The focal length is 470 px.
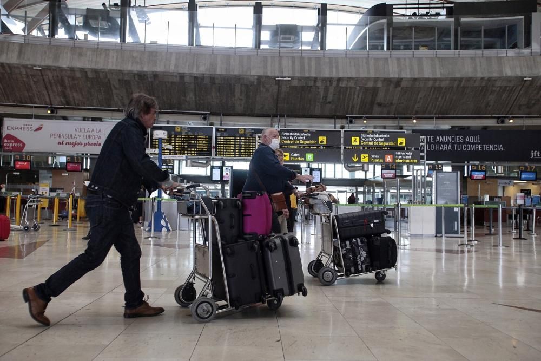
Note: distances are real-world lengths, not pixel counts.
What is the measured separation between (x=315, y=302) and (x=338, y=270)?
1320 mm

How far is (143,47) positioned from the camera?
1655 cm

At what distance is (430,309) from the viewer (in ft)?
12.9

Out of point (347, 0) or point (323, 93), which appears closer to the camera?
point (323, 93)

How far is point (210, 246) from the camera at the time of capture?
11.5 feet

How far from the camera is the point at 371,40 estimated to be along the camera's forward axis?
55.4ft

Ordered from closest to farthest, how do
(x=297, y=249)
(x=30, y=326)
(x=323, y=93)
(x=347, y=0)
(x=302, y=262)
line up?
(x=30, y=326) < (x=297, y=249) < (x=302, y=262) < (x=323, y=93) < (x=347, y=0)

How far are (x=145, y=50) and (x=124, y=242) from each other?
14.3 meters

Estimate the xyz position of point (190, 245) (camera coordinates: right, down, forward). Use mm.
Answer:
(-1692, 1379, 9828)

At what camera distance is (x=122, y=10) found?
54.2ft

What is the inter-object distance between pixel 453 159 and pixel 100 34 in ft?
43.7

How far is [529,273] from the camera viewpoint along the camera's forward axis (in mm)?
6289

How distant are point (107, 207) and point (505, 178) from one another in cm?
2936

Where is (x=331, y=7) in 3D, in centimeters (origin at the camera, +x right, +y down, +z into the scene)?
(229, -643, 1738)

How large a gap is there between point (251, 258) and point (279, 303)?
43cm

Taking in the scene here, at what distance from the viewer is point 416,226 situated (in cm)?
1469

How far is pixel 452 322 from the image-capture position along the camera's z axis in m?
3.47

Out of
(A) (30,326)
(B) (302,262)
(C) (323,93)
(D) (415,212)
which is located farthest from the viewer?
(C) (323,93)

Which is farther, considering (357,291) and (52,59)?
(52,59)

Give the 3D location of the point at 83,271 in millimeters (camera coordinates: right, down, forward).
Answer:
(-1323, 645, 3293)

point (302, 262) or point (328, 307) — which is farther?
point (302, 262)

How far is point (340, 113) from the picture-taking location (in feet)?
60.0

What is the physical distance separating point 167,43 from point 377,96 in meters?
7.92
